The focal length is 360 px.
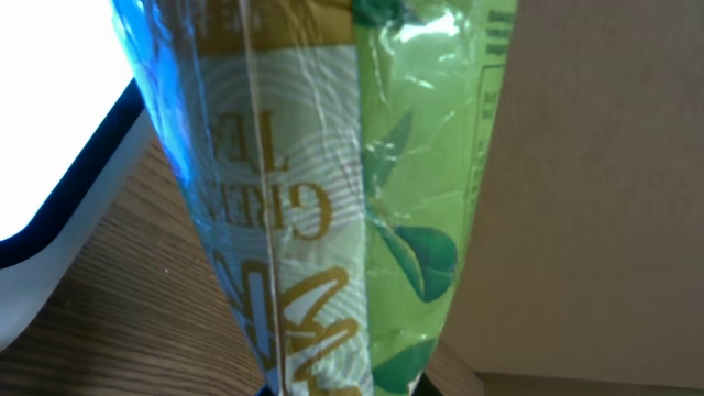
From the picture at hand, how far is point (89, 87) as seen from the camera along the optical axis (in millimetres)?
94

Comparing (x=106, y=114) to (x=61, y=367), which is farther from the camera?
(x=61, y=367)

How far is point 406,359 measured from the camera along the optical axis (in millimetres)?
63

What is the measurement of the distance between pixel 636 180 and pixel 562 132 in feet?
0.225

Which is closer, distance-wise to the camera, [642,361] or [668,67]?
[668,67]

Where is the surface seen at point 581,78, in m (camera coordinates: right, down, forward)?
(0.117, -0.059, 0.177)

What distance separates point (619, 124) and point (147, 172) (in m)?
0.255

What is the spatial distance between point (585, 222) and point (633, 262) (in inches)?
3.16

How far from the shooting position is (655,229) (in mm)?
262

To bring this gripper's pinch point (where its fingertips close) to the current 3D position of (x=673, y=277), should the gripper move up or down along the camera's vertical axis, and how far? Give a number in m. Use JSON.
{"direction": "down", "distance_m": 0.037}

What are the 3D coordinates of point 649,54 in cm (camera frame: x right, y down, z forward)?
(13.8, -6.5, 16.2)

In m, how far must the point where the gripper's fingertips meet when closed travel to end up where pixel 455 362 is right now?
0.518

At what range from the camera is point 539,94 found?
0.188 meters

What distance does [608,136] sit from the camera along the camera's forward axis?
7.98 inches

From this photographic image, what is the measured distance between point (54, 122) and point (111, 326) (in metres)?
0.105

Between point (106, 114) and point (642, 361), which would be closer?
point (106, 114)

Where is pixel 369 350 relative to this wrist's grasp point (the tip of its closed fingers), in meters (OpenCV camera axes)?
(0.004, -0.008, -0.033)

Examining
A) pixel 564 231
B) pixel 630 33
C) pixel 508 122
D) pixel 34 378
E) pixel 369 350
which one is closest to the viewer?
pixel 369 350

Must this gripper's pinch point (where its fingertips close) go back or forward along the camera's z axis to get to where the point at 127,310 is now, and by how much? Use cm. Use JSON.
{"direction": "forward", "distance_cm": 6.7}

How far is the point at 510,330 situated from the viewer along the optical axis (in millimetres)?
476

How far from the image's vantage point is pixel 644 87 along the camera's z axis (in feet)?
0.574

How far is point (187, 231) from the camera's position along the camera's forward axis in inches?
7.70

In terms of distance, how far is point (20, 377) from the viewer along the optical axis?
129 millimetres

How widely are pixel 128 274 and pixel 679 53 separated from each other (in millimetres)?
272

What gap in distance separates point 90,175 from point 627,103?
0.236 metres

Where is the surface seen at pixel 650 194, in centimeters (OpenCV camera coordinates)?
(19.9, -0.1, 23.3)

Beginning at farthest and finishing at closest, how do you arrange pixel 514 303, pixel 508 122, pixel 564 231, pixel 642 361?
pixel 642 361, pixel 514 303, pixel 564 231, pixel 508 122
